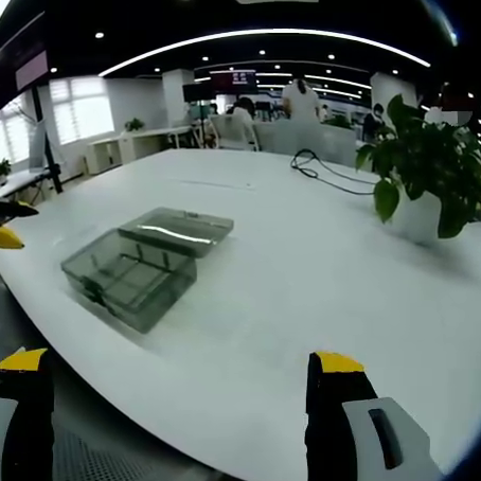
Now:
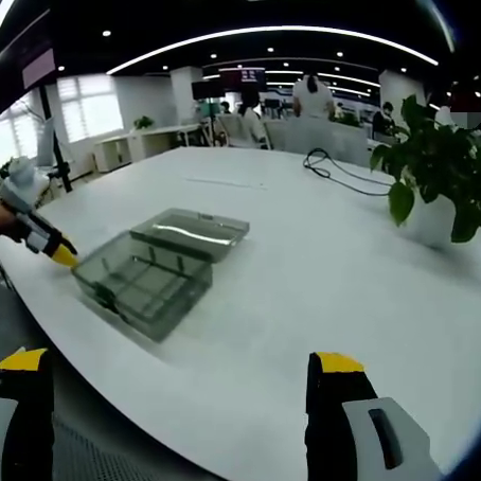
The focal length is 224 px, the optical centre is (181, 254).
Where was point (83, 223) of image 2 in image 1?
[73, 222]
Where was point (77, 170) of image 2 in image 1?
[68, 171]
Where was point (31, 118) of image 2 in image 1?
[23, 119]
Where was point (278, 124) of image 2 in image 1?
[267, 126]
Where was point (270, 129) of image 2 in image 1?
[259, 131]
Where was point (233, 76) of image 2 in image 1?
[224, 79]
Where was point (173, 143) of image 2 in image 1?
[163, 145]
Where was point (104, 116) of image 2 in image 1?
[95, 117]
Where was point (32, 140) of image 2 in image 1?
[24, 141]
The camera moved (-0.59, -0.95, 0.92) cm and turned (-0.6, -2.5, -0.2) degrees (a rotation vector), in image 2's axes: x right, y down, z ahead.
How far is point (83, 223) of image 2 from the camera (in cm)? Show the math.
Match in image 1: (73, 222)
Lens distortion: too large to triangulate
Depth by eye ≈ 53.0 cm
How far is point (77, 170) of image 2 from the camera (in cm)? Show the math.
Match in image 1: (68, 171)
Lens distortion: too large to triangulate
Depth by eye ≈ 436.2 cm
